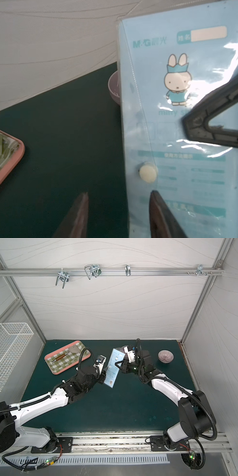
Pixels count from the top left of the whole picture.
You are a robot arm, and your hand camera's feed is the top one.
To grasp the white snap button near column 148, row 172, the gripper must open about 0.5 inches.
